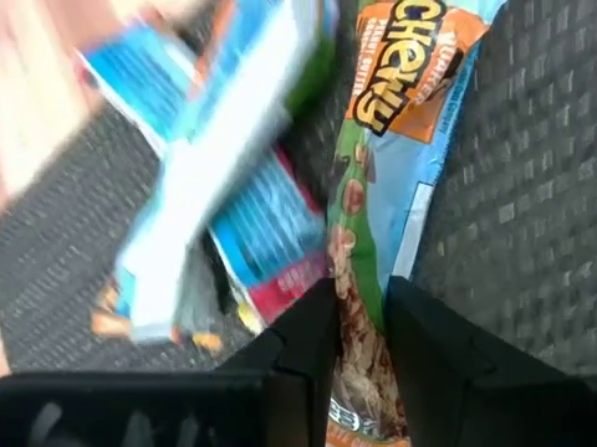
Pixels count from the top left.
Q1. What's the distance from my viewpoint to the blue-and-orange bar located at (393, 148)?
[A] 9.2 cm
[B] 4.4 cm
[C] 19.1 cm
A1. A

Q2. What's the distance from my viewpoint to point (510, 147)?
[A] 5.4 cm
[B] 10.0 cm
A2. B

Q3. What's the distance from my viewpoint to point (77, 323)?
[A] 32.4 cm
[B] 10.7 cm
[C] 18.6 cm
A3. C

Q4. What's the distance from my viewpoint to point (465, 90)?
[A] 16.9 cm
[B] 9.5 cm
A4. B

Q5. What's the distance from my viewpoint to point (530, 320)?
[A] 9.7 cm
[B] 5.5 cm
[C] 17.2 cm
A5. A

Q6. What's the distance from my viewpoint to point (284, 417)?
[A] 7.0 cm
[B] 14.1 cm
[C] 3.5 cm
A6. C

